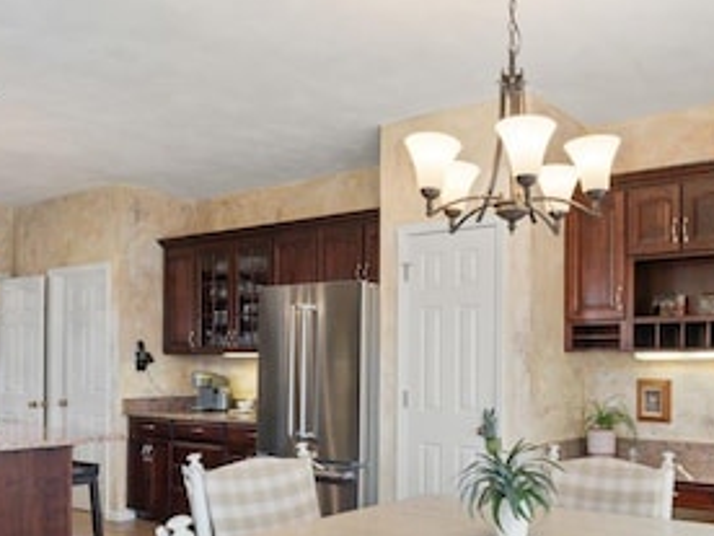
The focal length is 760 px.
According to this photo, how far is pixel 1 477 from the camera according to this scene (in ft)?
12.8

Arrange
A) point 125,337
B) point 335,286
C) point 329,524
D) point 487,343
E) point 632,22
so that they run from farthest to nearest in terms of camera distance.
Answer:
point 125,337 → point 335,286 → point 487,343 → point 632,22 → point 329,524

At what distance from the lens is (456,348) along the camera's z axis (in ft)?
13.4

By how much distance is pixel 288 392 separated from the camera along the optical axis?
4988mm

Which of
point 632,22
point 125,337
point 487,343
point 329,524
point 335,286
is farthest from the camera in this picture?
point 125,337

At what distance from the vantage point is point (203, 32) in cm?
362

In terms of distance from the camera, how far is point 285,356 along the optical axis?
16.6ft

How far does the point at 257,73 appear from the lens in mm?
4064

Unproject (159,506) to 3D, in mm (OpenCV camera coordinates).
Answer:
(-1498, 1875, 6114)

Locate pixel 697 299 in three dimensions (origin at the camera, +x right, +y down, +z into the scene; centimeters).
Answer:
(185, 16, 389)

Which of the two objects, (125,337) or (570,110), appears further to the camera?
(125,337)

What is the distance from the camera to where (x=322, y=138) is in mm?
5081

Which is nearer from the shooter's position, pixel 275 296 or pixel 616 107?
pixel 616 107

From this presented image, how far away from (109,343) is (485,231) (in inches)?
143

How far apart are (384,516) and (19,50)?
9.17 feet

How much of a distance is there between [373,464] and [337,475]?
23 centimetres

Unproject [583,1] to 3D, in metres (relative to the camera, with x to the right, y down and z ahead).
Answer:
(0.91, -1.04, 3.04)

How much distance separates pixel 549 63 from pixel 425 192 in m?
1.61

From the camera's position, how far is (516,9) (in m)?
3.14

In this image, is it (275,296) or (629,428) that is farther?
(275,296)

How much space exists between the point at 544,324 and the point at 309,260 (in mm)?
2167

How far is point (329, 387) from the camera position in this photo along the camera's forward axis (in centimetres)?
474

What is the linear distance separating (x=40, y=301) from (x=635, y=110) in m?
5.32
